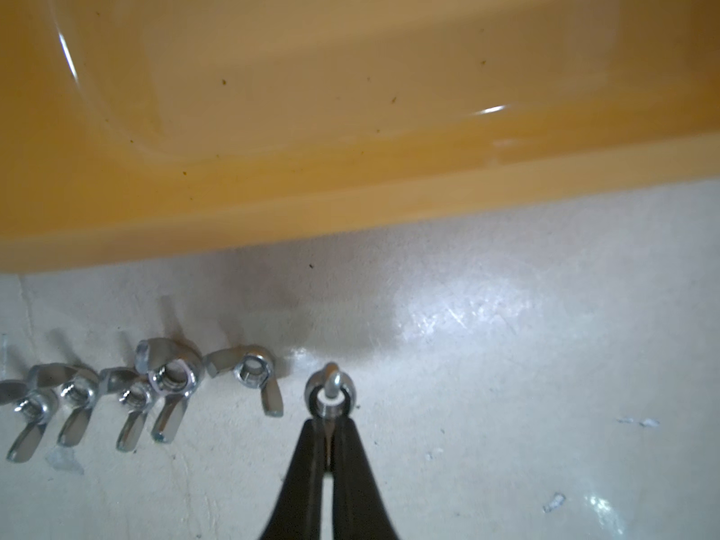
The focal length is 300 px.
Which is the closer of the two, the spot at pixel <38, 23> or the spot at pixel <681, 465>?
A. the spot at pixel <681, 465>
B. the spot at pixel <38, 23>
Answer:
B. the spot at pixel <38, 23>
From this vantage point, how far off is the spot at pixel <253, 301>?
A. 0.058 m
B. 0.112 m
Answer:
B. 0.112 m
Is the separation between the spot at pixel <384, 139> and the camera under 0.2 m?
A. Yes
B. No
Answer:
A. Yes
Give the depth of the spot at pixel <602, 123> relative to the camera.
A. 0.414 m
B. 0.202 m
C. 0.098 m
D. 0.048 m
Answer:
C. 0.098 m
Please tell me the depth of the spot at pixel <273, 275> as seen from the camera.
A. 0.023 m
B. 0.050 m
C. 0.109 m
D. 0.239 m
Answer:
C. 0.109 m
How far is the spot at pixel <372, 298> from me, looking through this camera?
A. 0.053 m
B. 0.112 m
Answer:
B. 0.112 m
